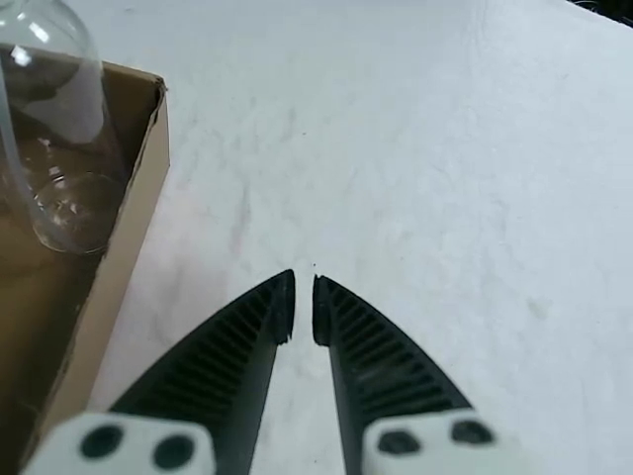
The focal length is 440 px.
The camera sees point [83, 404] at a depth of 0.149 m.
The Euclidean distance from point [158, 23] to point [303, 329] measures 0.203 m.
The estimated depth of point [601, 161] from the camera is 0.302 m.
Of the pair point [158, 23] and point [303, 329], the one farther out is point [158, 23].
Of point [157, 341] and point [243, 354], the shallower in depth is point [243, 354].
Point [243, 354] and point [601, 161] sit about 0.296 m from each other.
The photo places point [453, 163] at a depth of 0.265 m.
